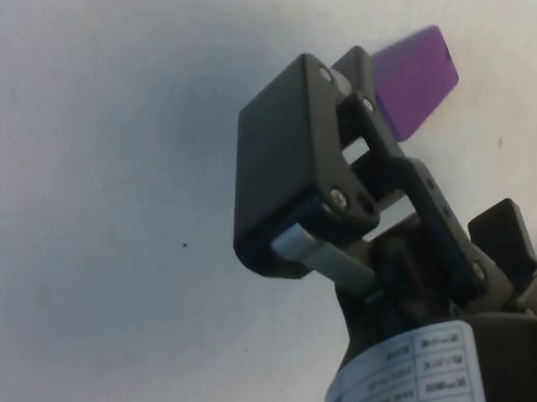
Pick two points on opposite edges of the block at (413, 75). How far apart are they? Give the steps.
Physical size ≈ 3.2 cm
Opposite edges: (397, 42), (431, 112)
Size in the image = √((431 − 397)² + (112 − 42)²) = 78 px
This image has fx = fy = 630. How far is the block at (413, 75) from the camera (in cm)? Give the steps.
Depth = focal length × physical size / size in the image = 630 × 3.2 / 78 = 25.8 cm
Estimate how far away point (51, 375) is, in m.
0.394
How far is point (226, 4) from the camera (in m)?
0.251
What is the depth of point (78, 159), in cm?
29.4
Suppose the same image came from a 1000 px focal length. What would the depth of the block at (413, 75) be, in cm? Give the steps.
Depth = focal length × physical size / size in the image = 1000 × 3.2 / 78 = 41.0 cm
